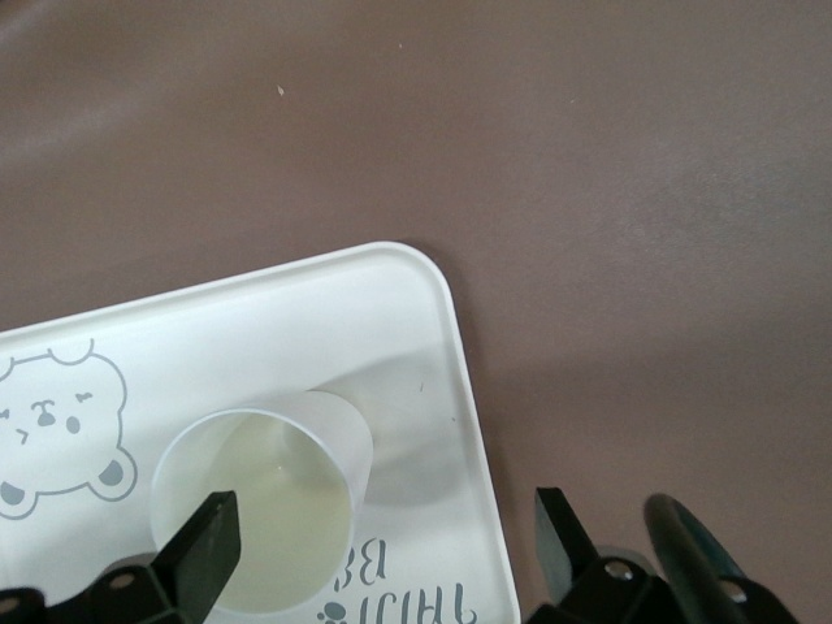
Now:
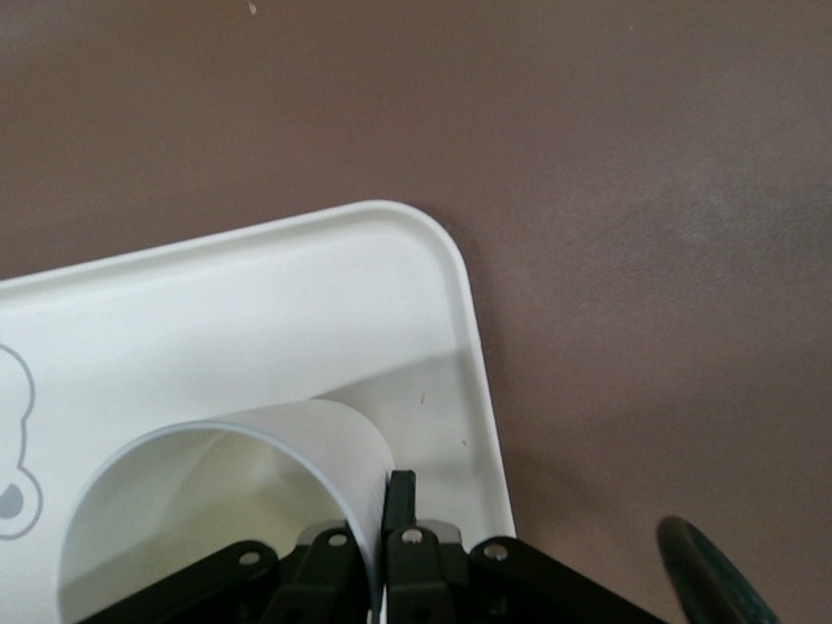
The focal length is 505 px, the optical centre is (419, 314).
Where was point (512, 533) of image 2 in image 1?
[489, 485]
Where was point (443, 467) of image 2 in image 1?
[438, 438]
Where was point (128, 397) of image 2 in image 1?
[197, 392]
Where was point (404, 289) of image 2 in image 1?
[404, 305]
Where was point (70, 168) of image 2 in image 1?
[144, 218]
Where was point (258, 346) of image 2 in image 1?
[295, 351]
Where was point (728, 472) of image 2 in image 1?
[650, 436]
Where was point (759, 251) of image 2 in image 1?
[671, 269]
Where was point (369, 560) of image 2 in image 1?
on the gripper
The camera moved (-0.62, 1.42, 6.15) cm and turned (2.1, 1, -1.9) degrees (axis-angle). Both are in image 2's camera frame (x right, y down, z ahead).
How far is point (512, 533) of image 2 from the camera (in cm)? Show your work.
Same point in image 1: (489, 485)
Lens distortion: small
With the camera's turn undone = (489, 485) rotated by (-2.1, -1, 1.9) degrees = (475, 508)
Parallax in x = 475 − 512 = -37 px
Pixels from centre = 475 − 419 = 56 px
Depth = (focal length × move right − pixels from centre × move ahead) / parallax = (505 × (-0.62) − 56 × 6.15) / (-37) = (-313.1 − 344.4) / (-37) = -657.5 / (-37) = 17.8 cm
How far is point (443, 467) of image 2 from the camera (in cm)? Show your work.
Same point in image 1: (438, 438)
Lens distortion: small
With the camera's turn undone = (438, 438) rotated by (-2.1, -1, 1.9) degrees = (425, 458)
Parallax in x = 425 − 443 = -18 px
Pixels from centre = 425 − 419 = 6 px
Depth = (focal length × move right − pixels from centre × move ahead) / parallax = (505 × (-0.62) − 6 × 6.15) / (-18) = (-313.1 − 36.9) / (-18) = -350 / (-18) = 19.4 cm
